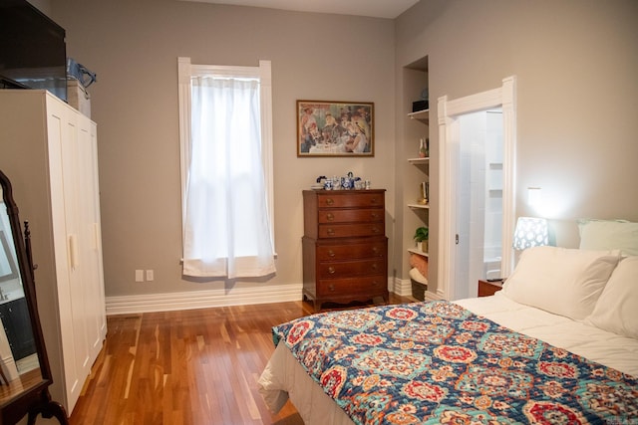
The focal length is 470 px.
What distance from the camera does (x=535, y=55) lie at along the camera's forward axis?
332 centimetres

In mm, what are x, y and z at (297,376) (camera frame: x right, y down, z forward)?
(-104, 800, 2277)

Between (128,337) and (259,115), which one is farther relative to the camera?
(259,115)

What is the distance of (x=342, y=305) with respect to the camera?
490cm

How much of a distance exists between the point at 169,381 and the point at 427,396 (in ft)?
7.07

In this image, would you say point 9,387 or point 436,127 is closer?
point 9,387

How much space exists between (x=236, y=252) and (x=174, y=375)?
188cm

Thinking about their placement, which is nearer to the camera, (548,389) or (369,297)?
(548,389)

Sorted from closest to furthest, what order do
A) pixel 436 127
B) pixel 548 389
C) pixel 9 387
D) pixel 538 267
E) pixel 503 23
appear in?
pixel 548 389 < pixel 9 387 < pixel 538 267 < pixel 503 23 < pixel 436 127

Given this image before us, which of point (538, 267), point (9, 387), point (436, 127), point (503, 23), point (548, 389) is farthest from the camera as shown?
point (436, 127)

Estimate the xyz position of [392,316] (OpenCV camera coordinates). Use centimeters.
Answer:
(39, 55, 248)

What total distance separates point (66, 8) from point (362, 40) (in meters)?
3.01

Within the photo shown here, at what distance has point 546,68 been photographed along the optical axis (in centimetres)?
323

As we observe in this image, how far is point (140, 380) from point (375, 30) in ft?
14.1

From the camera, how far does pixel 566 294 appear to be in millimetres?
2480

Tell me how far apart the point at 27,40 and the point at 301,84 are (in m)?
2.86

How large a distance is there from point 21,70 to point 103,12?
2.25 metres

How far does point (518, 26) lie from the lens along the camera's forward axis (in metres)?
3.47

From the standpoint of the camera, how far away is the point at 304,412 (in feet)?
7.06

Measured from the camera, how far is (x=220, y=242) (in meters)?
4.94

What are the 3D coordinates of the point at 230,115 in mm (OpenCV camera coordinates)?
(-913, -1001, 4848)

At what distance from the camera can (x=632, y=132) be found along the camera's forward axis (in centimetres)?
264

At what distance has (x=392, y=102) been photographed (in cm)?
545
